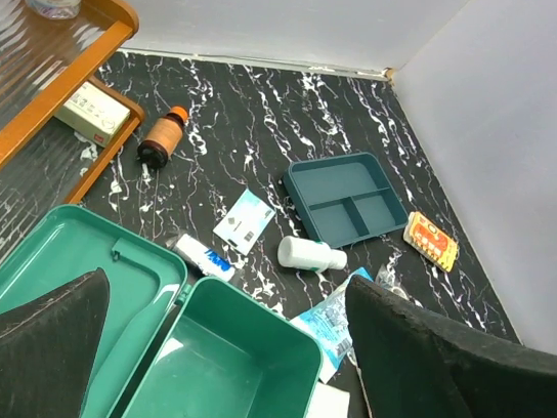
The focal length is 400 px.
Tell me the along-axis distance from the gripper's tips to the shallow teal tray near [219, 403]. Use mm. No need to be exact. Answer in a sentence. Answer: Along the gripper's pointing direction, the shallow teal tray near [219, 403] lies ahead of the fingertips by 68 millimeters.
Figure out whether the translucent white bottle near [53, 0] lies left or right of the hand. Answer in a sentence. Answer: The side of the gripper that the translucent white bottle near [53, 0] is on is the left.
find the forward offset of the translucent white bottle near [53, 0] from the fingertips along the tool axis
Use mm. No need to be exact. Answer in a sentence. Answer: The forward distance from the fingertips along the tool axis to the translucent white bottle near [53, 0] is 360 millimeters.
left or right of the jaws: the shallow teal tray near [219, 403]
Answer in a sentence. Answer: In this image, the shallow teal tray near [219, 403] sits on the gripper's left.
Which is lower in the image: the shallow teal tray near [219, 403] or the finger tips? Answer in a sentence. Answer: The shallow teal tray near [219, 403] is lower in the image.
